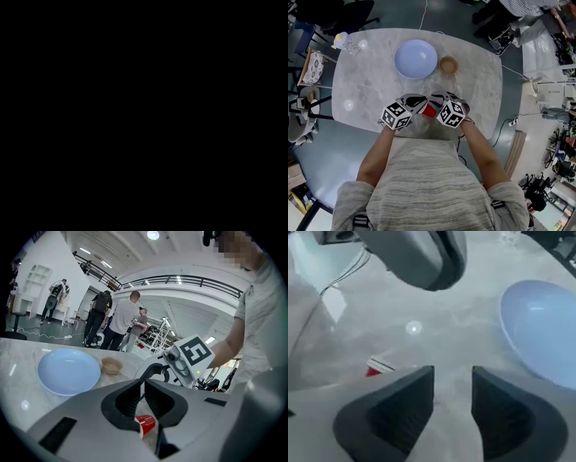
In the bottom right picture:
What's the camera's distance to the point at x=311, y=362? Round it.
Around 24cm
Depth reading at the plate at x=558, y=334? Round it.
Around 27cm
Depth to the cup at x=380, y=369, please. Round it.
Around 17cm
